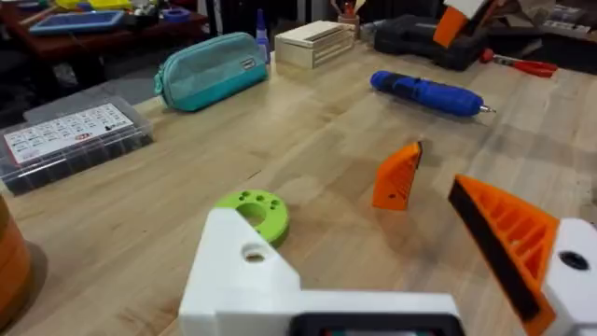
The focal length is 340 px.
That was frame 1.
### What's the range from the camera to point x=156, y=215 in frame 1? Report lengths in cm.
40.7 centimeters.

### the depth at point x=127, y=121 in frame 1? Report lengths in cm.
51.4 centimeters.

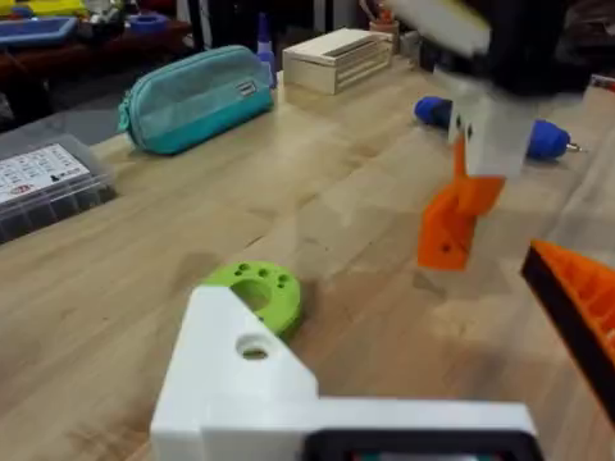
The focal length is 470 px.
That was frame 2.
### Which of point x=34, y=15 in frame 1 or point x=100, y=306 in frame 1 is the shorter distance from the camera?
Point x=100, y=306 in frame 1.

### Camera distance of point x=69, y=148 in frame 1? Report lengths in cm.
45.7 centimeters.

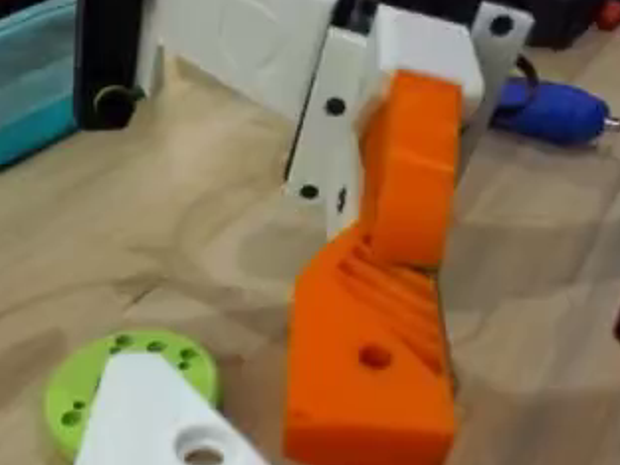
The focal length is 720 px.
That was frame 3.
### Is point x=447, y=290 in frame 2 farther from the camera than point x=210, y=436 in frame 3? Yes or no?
Yes.

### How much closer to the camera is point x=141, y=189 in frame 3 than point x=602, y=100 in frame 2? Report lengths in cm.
18.7 centimeters.

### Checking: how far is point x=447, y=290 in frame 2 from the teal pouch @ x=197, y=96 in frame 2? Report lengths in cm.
42.2 centimeters.

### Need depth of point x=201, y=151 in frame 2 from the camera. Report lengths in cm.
62.2 centimeters.

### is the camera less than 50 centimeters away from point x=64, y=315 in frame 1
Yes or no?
Yes.

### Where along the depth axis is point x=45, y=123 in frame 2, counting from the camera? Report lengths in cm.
141.8 centimeters.

